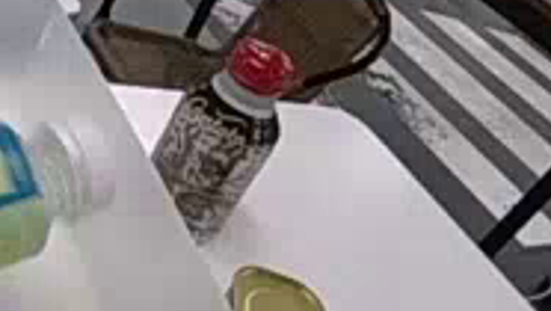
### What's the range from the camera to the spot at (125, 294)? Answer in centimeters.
32.3 cm

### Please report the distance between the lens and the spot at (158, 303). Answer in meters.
0.300 m

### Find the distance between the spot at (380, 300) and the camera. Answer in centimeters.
48.6 cm

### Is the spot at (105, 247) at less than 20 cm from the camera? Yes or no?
No

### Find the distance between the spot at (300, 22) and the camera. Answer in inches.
58.9 in

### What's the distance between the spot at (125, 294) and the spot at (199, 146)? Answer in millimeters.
100 mm

